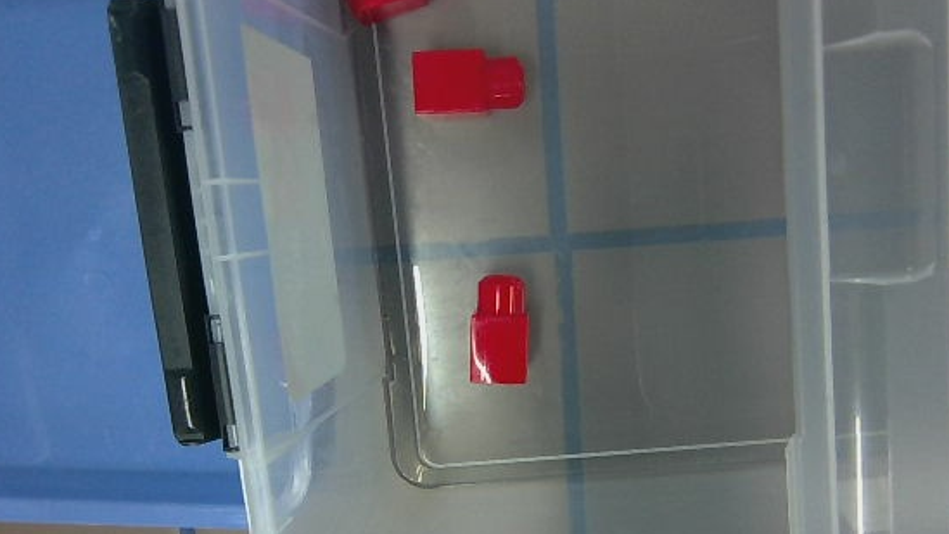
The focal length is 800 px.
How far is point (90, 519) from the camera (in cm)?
46.8
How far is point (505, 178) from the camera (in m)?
0.452
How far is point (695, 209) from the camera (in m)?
0.450
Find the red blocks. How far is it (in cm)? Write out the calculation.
Location: (502, 329)
Edges: (500, 275), (500, 384)
Size in pixels = 384 − 275 = 109 px
Actual size ≈ 6.0 cm
Depth = focal length × actual size / size in pixels = 800 × 6.0 / 109 = 44.0 cm
